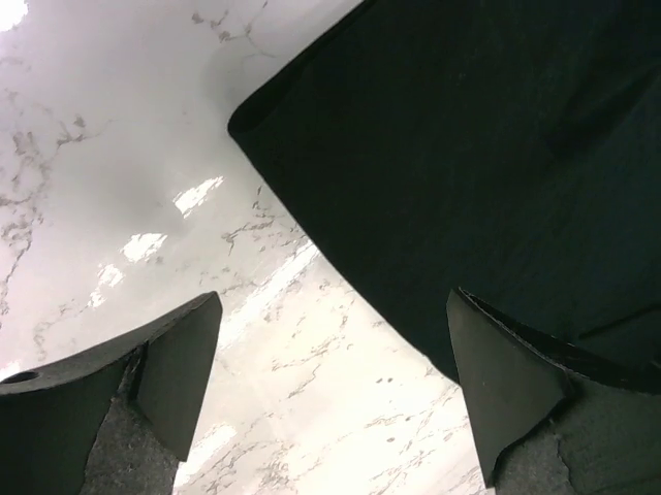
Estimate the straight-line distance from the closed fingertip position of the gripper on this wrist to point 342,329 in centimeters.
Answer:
10.3

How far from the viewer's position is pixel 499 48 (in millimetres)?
194

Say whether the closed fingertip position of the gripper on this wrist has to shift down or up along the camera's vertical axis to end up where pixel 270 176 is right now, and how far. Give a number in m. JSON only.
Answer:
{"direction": "up", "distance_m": 0.049}

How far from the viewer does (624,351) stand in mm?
534

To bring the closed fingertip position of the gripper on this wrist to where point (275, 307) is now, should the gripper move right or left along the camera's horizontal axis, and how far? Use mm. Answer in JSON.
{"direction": "left", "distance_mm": 30}

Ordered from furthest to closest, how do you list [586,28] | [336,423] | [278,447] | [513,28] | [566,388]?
[336,423]
[278,447]
[586,28]
[513,28]
[566,388]

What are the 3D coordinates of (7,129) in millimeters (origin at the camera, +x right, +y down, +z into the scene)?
(-101, -37, 123)

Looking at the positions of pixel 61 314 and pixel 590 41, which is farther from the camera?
pixel 590 41

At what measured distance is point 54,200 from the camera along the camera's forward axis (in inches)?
5.47

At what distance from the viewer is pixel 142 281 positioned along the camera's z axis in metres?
0.169

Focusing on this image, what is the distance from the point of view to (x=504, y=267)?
298mm

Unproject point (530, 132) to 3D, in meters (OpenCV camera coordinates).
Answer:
(0.114, -0.068, 0.235)

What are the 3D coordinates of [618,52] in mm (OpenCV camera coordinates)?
(164, -115, 233)

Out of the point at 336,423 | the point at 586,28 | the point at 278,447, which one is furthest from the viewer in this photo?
the point at 336,423

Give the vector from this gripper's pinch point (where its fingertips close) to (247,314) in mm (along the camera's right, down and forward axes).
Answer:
(-43, 14, 56)

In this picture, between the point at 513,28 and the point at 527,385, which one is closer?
the point at 527,385

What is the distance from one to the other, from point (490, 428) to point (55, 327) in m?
0.164

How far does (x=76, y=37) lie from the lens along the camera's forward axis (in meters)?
0.121

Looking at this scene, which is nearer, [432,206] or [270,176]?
[270,176]

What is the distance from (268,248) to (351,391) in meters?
0.145

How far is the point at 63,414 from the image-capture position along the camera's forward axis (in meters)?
0.064

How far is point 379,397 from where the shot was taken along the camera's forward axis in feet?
1.010

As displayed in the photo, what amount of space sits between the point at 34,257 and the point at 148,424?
0.303 ft

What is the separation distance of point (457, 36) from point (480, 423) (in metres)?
0.161

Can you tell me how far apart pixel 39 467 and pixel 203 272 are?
123 mm

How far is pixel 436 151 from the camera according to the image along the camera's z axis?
20.9 cm

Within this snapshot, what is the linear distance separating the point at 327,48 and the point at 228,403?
0.632ft
